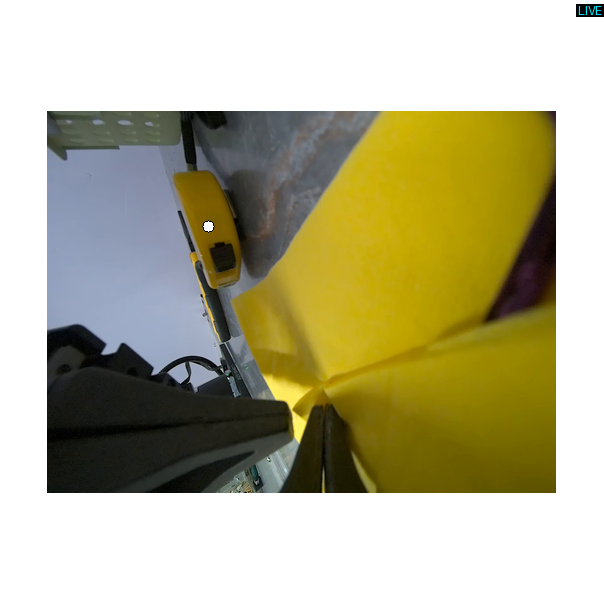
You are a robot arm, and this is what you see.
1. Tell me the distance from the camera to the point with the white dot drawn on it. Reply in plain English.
The z-distance from the camera to the point with the white dot drawn on it is 11.0 cm.
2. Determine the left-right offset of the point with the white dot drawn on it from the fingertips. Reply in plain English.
The left/right displacement of the point with the white dot drawn on it relative to the tool tip is 5.7 cm left.
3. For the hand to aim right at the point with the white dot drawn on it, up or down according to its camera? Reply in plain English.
In my own camera frame, to point at the point with the white dot drawn on it I have to go up.
